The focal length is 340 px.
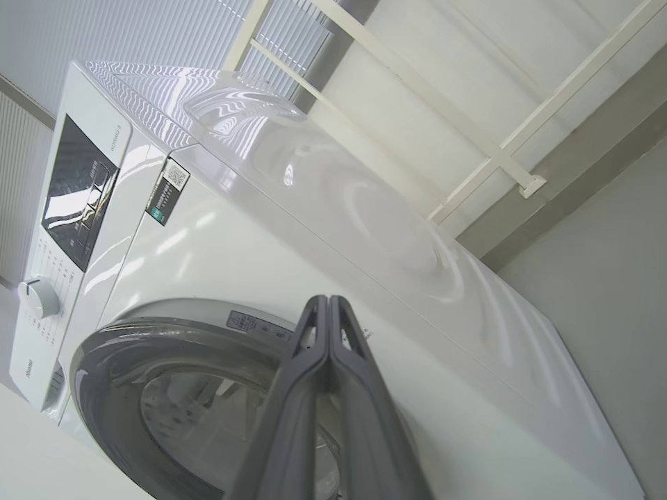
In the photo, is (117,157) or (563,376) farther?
(563,376)

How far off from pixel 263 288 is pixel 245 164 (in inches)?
5.46

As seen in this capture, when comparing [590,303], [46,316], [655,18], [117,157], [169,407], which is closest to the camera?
[117,157]

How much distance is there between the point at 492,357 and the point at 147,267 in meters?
0.385

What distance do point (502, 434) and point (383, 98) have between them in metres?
0.926

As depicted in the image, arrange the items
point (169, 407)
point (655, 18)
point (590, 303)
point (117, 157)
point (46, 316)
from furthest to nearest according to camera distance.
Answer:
1. point (655, 18)
2. point (590, 303)
3. point (169, 407)
4. point (46, 316)
5. point (117, 157)

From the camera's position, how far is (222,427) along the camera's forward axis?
1.621ft

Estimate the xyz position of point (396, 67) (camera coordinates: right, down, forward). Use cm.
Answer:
(16.9, -49.6, 92.4)

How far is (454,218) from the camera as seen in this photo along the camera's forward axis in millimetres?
1141

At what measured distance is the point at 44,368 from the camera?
0.470 metres

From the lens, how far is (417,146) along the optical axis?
1.052 meters

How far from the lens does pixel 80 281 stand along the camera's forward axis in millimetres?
375

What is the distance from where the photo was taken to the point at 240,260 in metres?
0.304

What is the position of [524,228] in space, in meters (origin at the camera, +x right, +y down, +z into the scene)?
(0.513, -0.059, 0.937)

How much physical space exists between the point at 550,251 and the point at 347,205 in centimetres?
68.4

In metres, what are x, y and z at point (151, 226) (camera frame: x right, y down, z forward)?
(-0.171, -0.023, 0.312)

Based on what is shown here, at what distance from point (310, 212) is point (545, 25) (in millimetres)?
913

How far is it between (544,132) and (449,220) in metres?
0.370

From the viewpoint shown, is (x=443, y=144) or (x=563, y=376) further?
(x=443, y=144)

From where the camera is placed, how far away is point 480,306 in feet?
1.613

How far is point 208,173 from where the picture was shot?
30.1 cm

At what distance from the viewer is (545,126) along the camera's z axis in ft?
3.354

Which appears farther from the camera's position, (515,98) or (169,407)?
(515,98)
